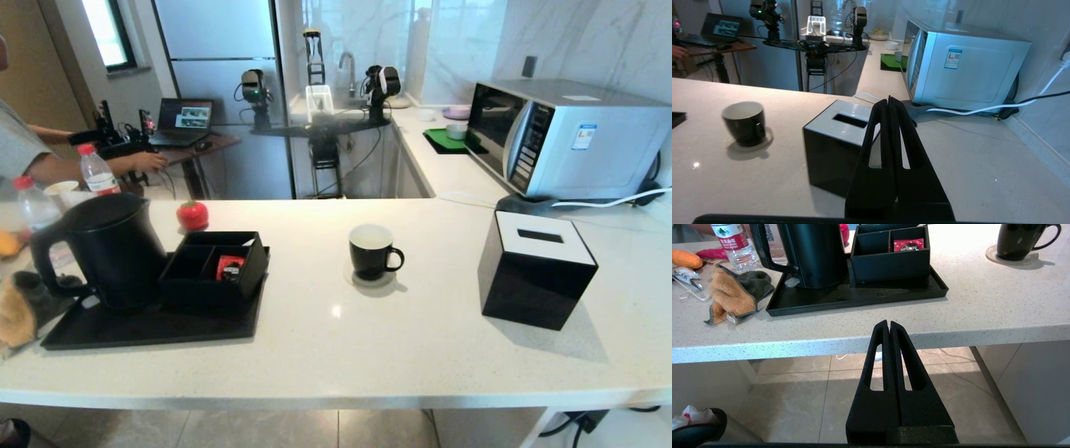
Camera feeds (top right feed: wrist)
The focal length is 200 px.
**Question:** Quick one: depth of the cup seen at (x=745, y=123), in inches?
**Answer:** 18.4 in

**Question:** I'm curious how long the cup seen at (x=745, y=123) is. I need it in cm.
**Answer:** 12.1 cm

